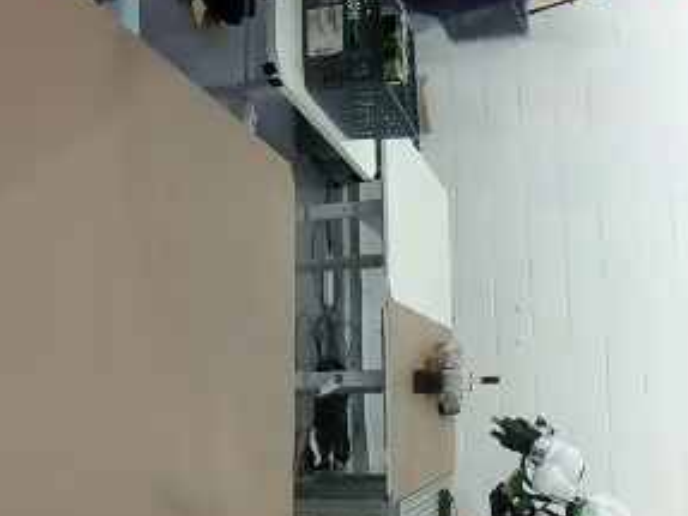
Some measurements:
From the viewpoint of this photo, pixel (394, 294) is 2.81 m away.
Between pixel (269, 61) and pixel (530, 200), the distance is 3.36 m.
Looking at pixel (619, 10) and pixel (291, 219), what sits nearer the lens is pixel (291, 219).
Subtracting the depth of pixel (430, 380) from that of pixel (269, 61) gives -1.88 m.
